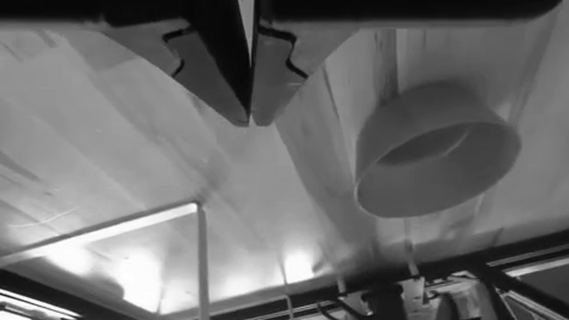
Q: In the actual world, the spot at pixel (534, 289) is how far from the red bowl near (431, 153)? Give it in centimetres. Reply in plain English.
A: Roughly 33 centimetres.
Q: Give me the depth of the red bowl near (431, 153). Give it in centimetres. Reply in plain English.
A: 34 centimetres from the camera.
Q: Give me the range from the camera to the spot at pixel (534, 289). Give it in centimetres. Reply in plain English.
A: I'd say 52 centimetres.
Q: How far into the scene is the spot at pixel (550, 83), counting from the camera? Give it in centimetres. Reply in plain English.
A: Roughly 29 centimetres from the viewpoint.
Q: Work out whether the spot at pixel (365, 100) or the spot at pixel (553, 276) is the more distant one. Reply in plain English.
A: The spot at pixel (553, 276) is farther.
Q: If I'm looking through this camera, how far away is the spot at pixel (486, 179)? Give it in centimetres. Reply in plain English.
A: Close to 31 centimetres.
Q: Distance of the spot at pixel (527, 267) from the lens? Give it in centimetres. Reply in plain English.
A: It's roughly 60 centimetres from the lens.
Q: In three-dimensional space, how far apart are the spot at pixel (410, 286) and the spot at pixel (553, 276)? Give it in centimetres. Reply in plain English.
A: It's about 262 centimetres.
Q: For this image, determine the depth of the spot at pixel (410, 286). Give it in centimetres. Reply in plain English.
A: 57 centimetres, roughly.
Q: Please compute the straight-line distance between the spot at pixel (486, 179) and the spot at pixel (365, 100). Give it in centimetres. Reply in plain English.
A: About 12 centimetres.
